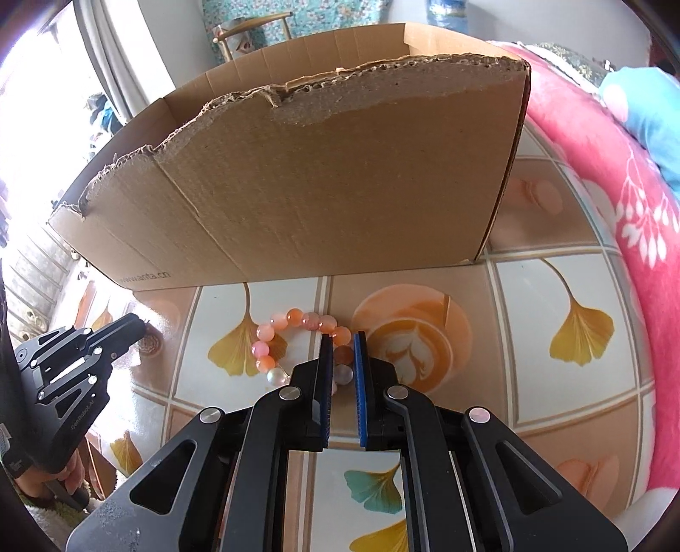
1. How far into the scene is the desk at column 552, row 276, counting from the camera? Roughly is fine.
120 mm.
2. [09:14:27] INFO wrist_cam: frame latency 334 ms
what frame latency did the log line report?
the log reported a frame latency of 334 ms.
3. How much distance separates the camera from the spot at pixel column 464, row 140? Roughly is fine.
73 mm.
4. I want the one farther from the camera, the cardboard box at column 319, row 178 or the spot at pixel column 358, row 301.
The spot at pixel column 358, row 301.
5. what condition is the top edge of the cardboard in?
torn and ragged
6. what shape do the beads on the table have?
small and round
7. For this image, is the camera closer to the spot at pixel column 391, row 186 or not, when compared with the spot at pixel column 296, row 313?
Yes.
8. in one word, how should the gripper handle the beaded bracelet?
gently
